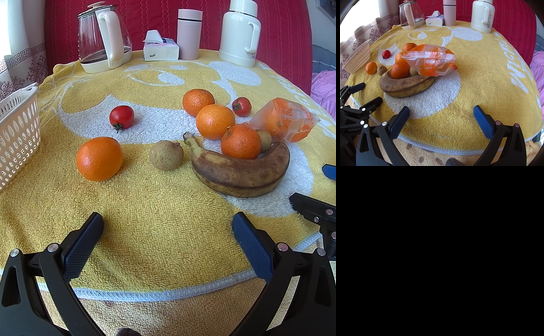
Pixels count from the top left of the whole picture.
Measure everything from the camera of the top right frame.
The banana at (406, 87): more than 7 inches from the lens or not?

no

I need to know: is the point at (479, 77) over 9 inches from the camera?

no

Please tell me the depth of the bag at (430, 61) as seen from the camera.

3.6 inches

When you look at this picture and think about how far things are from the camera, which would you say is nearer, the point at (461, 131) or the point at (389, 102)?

the point at (461, 131)

